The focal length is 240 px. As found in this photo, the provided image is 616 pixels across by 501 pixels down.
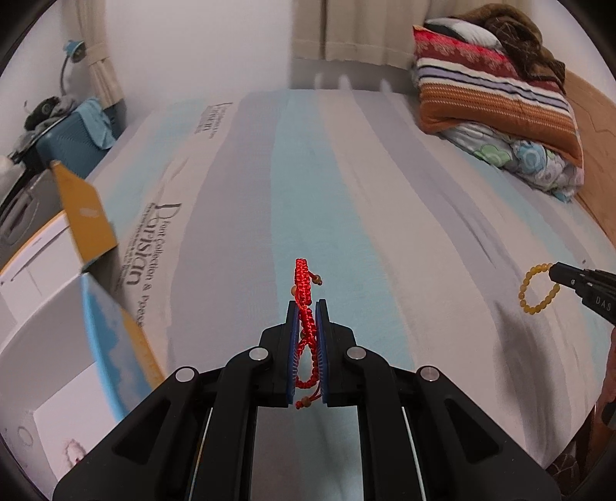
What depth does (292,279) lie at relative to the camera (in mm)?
296

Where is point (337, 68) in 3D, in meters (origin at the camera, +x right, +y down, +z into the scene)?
(0.136, -0.809, 0.801)

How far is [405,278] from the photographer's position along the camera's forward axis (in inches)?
11.68

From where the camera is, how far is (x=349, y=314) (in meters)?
0.26

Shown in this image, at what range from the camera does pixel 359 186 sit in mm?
439

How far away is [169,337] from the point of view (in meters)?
0.24

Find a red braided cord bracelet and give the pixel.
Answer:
(303,285)

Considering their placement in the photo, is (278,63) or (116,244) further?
(278,63)

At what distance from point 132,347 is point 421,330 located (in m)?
0.32

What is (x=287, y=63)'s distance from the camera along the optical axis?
0.76 m

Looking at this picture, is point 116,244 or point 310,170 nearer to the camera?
point 116,244

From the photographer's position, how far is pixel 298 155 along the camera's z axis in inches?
20.29

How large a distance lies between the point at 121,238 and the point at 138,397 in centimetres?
34.4

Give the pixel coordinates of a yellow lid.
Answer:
(84, 215)

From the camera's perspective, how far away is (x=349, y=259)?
12.53 inches

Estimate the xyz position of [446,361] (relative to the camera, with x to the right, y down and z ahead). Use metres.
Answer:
(0.162, 0.125, 0.218)

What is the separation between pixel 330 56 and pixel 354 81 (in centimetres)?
23.3

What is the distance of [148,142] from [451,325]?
95.1cm

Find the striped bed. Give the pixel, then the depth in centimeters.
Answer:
(346, 192), 42.3 centimeters

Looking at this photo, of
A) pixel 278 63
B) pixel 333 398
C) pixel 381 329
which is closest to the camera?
pixel 333 398
